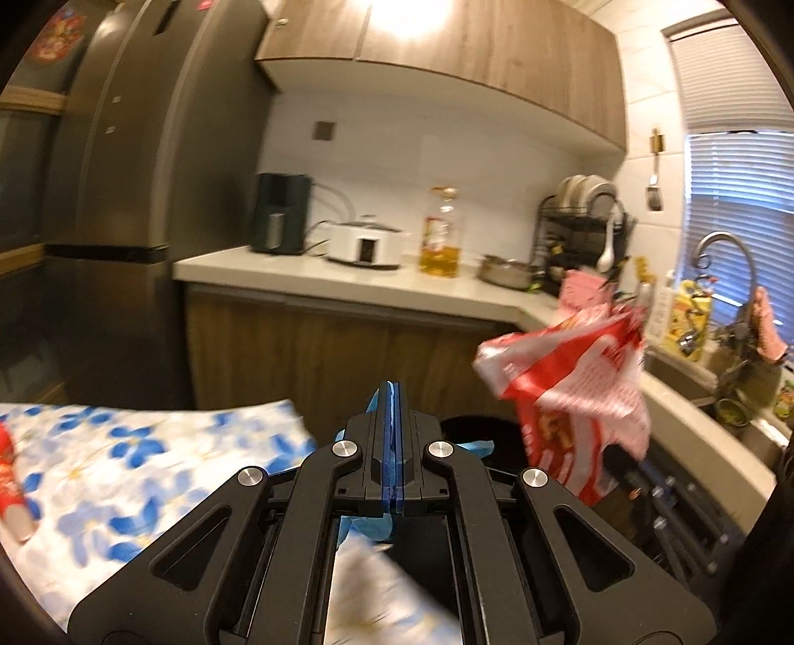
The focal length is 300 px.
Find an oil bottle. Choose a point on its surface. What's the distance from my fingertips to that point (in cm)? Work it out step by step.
Where the fingertips would meet: pixel (393, 395), depth ~ 13.1 cm
Oil bottle: pixel (439, 254), depth ~ 108.1 cm
Forward = object depth - fingertip depth = 108.1 - 13.1 = 95.0 cm
Right of the fingertips ~ 16.9 cm
Down from the fingertips ~ -26.1 cm
Total distance = sqrt(forward**2 + right**2 + down**2) = sqrt(95.0**2 + 16.9**2 + (-26.1)**2) = 100.0 cm
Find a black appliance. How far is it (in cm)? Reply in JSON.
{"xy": [282, 195], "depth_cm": 97.3}
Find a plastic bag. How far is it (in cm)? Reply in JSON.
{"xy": [571, 377], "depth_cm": 12.0}
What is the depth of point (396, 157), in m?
1.17
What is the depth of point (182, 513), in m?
0.21
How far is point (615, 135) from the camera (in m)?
0.85
